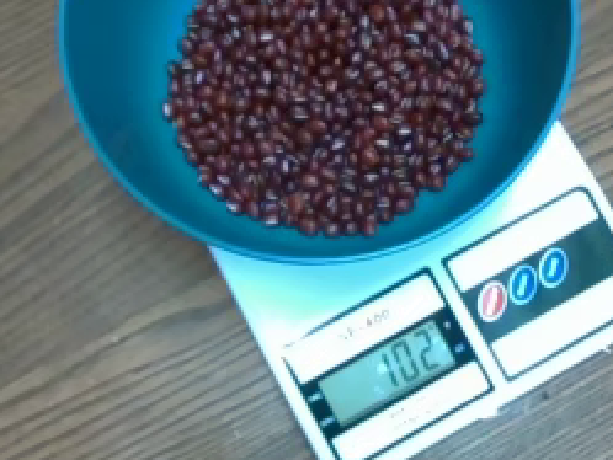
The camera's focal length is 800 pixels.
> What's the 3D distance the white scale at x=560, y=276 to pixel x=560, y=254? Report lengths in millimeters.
9
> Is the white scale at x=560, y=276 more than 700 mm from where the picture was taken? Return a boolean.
false
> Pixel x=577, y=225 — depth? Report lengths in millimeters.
319
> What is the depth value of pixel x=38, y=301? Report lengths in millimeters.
349
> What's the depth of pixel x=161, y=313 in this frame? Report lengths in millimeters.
343
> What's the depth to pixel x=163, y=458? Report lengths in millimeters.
328
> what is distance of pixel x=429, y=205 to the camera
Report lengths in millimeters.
297
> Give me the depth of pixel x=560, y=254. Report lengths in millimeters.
318
